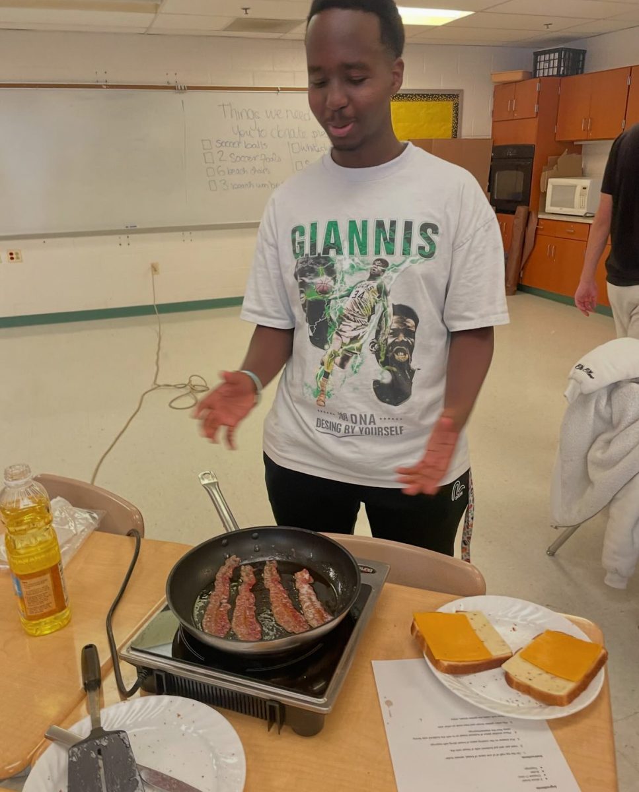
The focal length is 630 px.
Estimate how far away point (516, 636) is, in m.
0.82
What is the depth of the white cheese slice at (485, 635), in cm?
86.4
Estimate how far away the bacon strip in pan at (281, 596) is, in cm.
87.7
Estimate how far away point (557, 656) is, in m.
0.82
